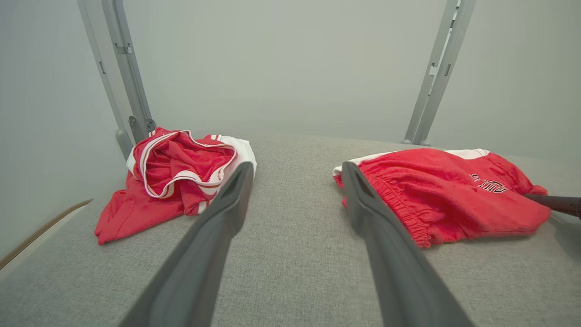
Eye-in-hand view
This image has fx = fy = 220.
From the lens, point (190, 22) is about 0.679 metres away.
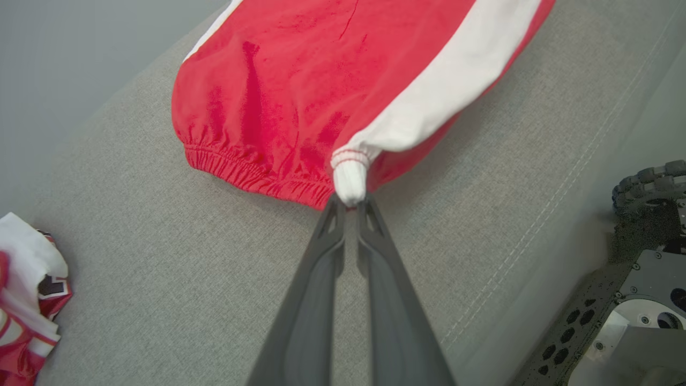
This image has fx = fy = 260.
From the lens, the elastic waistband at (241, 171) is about 0.191 metres away.
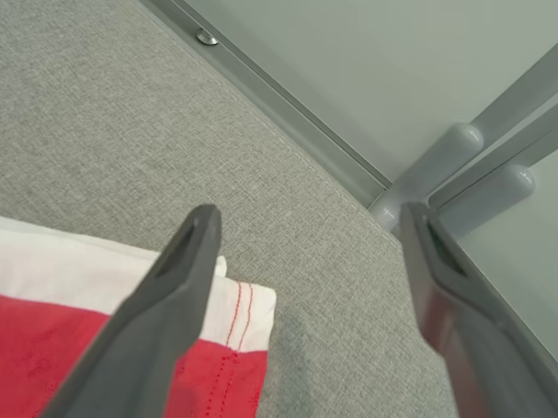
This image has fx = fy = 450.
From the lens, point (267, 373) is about 0.192 metres away.
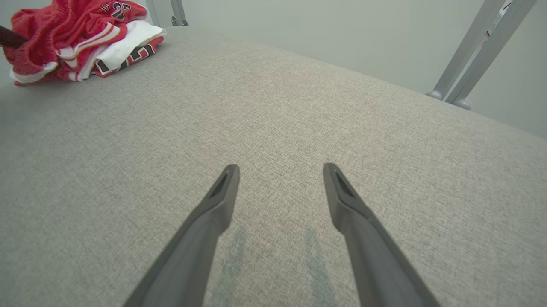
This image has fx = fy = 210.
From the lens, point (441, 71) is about 0.507 metres away.
